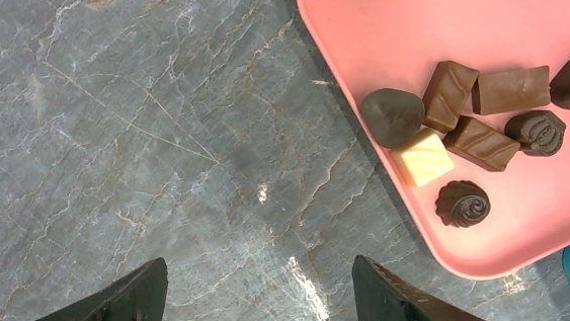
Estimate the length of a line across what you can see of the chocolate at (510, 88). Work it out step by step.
True size ≈ 2.0 cm
Edges: (508, 71), (513, 109)
Size in the image = √((513 - 508)² + (109 - 71)²) = 38 px
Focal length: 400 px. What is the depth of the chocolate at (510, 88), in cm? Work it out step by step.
Depth = focal length × true size / size in the image = 400 × 2.0 / 38 = 21.1 cm
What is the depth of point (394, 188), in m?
0.24
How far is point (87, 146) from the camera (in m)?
0.26
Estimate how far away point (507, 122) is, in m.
0.23
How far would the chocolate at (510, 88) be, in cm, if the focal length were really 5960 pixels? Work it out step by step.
Depth = focal length × true size / size in the image = 5960 × 2.0 / 38 = 313.7 cm
